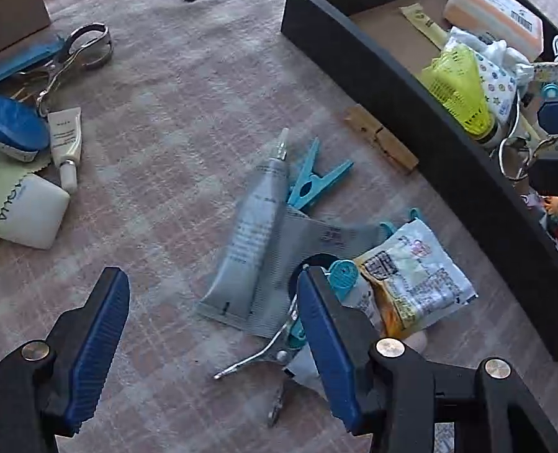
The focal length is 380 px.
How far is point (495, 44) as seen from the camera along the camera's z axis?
276 mm

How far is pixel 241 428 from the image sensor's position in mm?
179

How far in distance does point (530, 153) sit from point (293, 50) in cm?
21.4

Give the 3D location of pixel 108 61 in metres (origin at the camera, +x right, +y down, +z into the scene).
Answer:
(-0.126, -0.123, 0.245)

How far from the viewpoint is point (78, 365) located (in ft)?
0.236

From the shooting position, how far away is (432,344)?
215 mm

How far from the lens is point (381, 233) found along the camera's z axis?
0.743 ft

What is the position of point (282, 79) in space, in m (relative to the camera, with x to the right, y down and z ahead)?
(0.004, -0.108, 0.266)

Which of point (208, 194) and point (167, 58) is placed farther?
point (167, 58)

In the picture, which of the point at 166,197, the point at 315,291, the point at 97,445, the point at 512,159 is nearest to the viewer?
the point at 315,291

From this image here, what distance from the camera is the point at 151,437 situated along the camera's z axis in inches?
6.61

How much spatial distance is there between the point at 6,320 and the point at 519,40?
482 millimetres

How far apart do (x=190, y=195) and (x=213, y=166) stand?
0.078ft

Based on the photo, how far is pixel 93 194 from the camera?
0.207 meters

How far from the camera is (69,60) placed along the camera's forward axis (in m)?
0.218

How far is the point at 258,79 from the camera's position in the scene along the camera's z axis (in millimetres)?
262

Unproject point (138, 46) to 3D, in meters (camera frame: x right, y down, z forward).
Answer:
(-0.106, -0.138, 0.255)

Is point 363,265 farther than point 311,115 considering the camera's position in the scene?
No

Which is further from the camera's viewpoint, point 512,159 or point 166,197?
point 512,159

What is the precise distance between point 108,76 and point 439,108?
0.759 ft

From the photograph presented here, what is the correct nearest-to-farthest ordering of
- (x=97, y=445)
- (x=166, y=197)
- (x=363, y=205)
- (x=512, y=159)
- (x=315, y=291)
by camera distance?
(x=315, y=291) → (x=97, y=445) → (x=166, y=197) → (x=363, y=205) → (x=512, y=159)

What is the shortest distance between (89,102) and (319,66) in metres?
0.176

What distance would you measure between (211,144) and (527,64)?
29.0 centimetres
